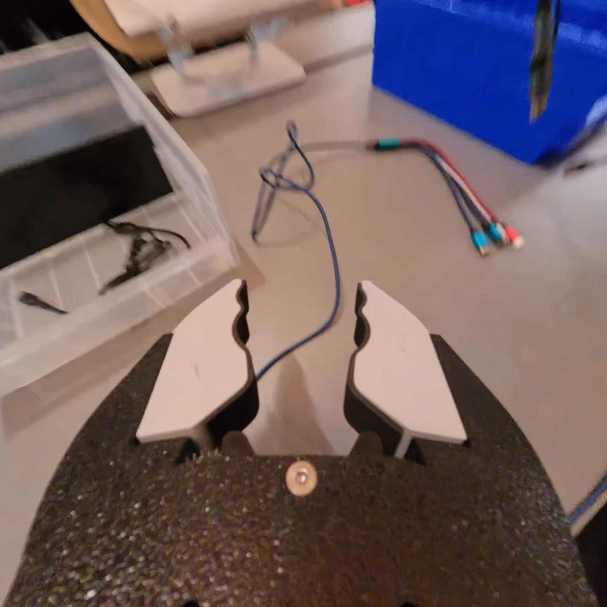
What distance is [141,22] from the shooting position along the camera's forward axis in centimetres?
25.6

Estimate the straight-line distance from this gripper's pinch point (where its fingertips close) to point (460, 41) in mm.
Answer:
345

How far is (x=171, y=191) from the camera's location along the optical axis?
293 mm

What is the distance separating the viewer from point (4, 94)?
0.257 m

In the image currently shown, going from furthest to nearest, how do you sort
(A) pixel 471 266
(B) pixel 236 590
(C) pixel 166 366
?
(A) pixel 471 266
(C) pixel 166 366
(B) pixel 236 590

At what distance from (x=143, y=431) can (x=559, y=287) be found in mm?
309

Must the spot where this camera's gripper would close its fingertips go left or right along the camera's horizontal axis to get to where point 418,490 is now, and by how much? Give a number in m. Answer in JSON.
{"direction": "right", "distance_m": 0.022}

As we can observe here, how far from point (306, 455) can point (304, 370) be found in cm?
5.7

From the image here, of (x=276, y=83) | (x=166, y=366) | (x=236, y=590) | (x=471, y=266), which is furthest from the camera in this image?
(x=276, y=83)

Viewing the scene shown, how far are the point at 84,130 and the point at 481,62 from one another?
46.0 centimetres

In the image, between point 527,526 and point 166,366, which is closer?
point 527,526

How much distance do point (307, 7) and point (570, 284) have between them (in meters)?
0.437

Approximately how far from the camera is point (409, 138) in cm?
33.0

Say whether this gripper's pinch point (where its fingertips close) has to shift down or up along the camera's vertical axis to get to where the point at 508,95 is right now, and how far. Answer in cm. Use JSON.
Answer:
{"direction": "up", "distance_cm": 20.9}

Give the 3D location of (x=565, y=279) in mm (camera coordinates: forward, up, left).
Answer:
(225, 21, -231)

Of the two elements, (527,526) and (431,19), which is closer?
(527,526)

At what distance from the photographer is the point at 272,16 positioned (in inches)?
12.19

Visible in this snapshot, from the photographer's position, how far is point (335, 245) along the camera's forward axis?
0.255 m

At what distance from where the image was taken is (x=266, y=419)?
18.4 cm

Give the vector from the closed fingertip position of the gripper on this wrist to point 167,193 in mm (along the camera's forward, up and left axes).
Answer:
(149, 115, 155)

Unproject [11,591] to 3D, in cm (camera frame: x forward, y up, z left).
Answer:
(4.0, -4.5, 4.5)

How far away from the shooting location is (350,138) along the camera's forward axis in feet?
1.100

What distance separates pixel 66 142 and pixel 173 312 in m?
0.277

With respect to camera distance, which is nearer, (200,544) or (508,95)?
(200,544)

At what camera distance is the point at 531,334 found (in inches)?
8.00

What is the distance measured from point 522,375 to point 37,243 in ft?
1.456

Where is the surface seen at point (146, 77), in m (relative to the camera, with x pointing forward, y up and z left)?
(0.443, 0.392, 0.273)
